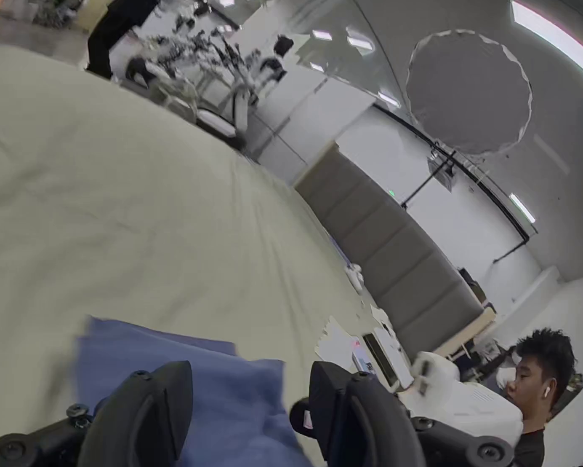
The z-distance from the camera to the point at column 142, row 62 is 2386 millimetres.
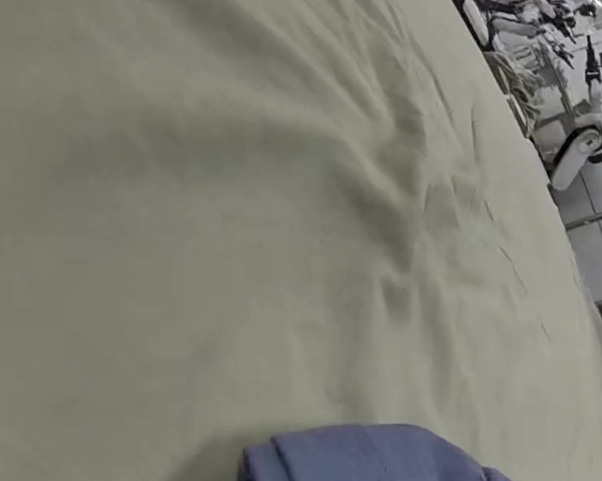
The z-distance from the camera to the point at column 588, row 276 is 2722 millimetres.
